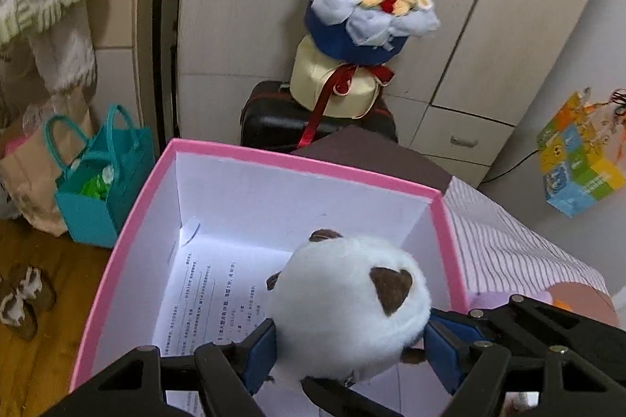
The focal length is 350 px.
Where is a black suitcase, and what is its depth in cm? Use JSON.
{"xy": [271, 116], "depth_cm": 67.5}
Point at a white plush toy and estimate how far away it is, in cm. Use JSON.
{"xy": [346, 303], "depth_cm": 12.8}
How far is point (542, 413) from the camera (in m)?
0.058
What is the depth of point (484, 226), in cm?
41.9
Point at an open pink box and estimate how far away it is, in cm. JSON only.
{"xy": [298, 163], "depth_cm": 23.5}
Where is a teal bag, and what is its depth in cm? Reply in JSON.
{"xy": [97, 181], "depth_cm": 70.2}
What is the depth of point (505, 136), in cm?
104.0
